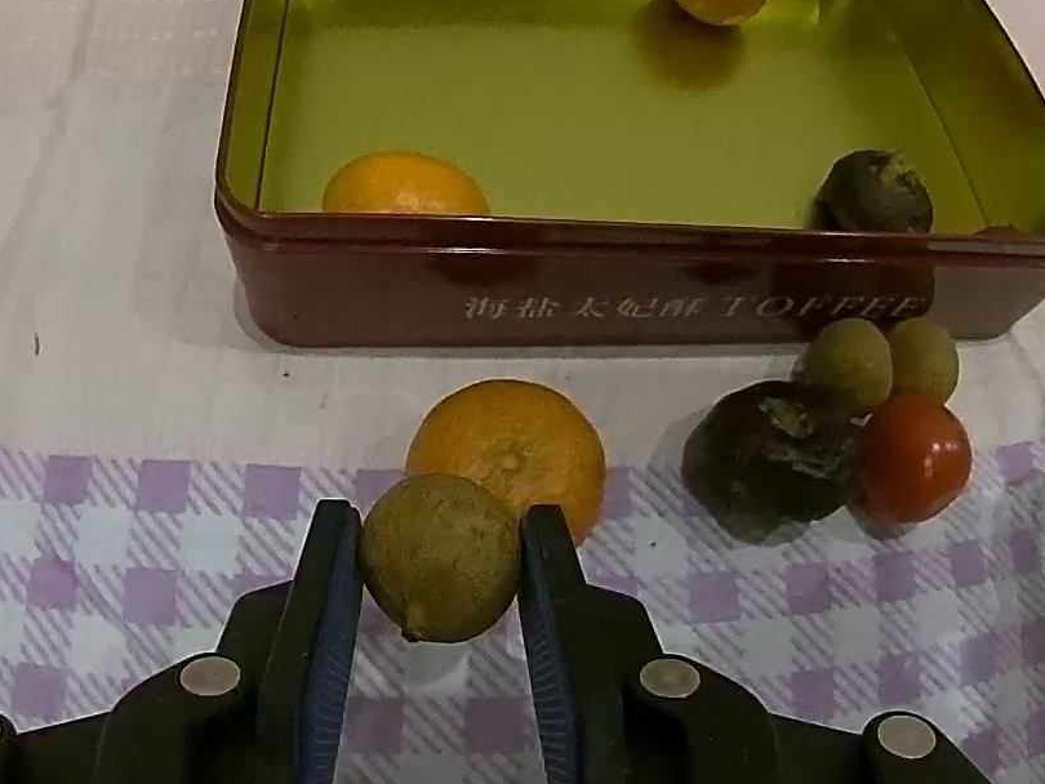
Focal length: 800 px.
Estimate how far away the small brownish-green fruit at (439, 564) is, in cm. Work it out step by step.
Real size ≈ 2.5 cm
Endpoints: (439, 473), (439, 641)
Apparent size = 641 - 473 = 168 px
Depth = focal length · real size / apparent size = 800 · 2.5 / 168 = 11.9 cm
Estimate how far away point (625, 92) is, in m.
0.240
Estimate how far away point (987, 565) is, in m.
0.169
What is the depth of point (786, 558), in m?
0.172
